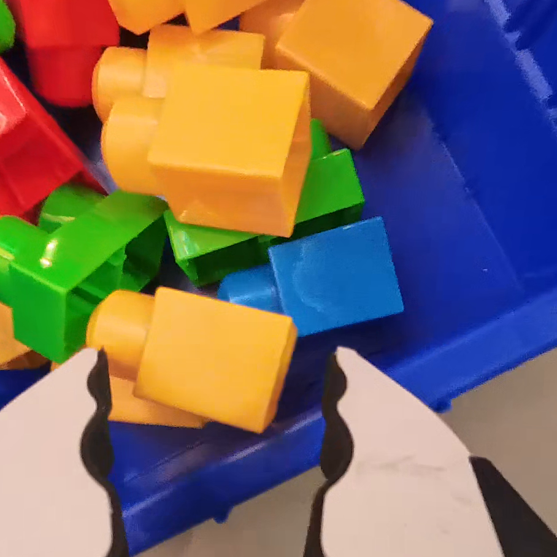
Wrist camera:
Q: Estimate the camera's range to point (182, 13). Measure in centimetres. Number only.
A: 17.6
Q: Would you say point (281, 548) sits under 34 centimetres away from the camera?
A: yes
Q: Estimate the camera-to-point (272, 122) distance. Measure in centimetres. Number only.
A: 14.1
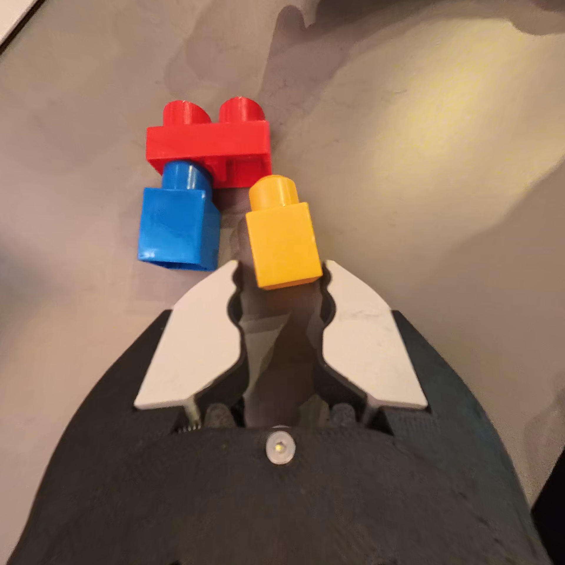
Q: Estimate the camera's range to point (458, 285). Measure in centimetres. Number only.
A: 14.4
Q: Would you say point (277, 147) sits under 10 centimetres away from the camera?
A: no
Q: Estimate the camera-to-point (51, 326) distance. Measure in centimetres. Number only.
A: 14.5
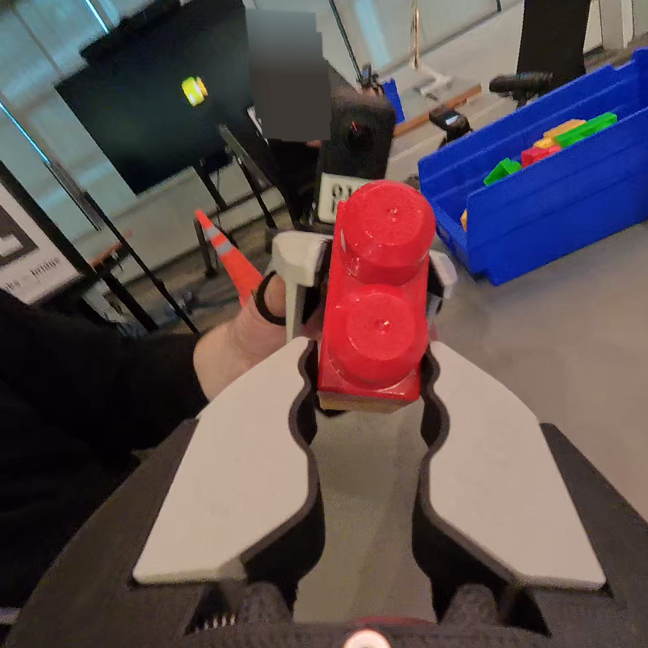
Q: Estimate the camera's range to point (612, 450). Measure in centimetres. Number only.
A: 21.4
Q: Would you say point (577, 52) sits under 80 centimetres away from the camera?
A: no
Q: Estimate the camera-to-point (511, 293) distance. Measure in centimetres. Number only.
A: 38.9
